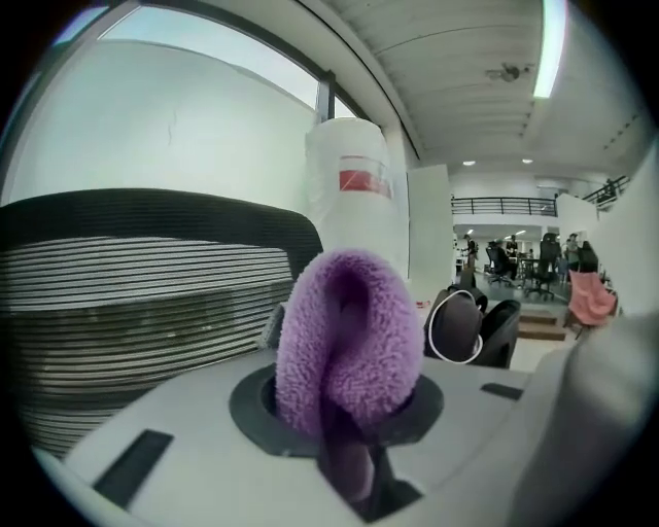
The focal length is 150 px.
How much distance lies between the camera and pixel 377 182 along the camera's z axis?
378mm

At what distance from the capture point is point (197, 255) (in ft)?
0.321

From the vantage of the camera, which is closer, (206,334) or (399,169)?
(206,334)

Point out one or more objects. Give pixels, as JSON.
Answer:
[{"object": "folded purple cloth", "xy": [348, 330]}]

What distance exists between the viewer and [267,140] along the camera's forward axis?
0.691 meters

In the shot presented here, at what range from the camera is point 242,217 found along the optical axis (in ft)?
0.418

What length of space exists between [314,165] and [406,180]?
1.543 m

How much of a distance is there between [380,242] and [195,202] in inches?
15.87

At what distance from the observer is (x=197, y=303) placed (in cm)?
9.1

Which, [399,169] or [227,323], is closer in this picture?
[227,323]

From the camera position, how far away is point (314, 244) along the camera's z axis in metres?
0.166

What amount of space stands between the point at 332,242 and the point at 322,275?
1.109ft

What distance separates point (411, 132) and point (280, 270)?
2.978 meters

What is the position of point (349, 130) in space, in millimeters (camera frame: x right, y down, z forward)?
(52, -384, 360)

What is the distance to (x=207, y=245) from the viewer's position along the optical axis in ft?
0.344

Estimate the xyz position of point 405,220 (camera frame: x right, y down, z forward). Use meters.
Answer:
(0.787, -0.465, 1.535)

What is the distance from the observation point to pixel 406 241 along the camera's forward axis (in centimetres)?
153.2

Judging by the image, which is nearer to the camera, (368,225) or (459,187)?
(368,225)
